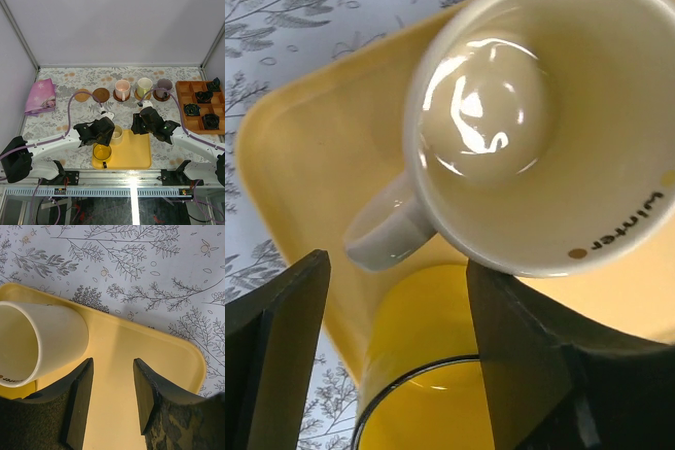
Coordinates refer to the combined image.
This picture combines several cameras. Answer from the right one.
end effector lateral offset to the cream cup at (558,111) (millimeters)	63 to the right
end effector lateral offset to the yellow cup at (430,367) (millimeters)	12 to the right
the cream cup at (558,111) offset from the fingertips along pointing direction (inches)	1.8
